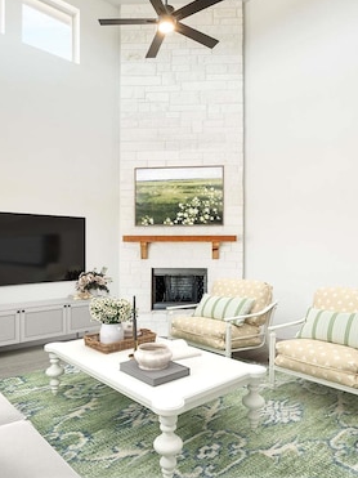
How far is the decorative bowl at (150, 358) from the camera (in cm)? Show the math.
Edge pixels: (133, 356), (172, 356)
Physical span ≈ 25.0 cm
Span in pixels = 172 - 133 = 39 px
Focal length ≈ 370 px
Depth = focal length × physical span / span in pixels = 370 × 25.0 / 39 = 237.2 cm
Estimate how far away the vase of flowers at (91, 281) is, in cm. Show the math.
Edge pixels: (75, 282), (111, 282)
Physical span ≈ 32.3 cm
Span in pixels = 111 - 75 = 36 px
Depth = focal length × physical span / span in pixels = 370 × 32.3 / 36 = 332.0 cm
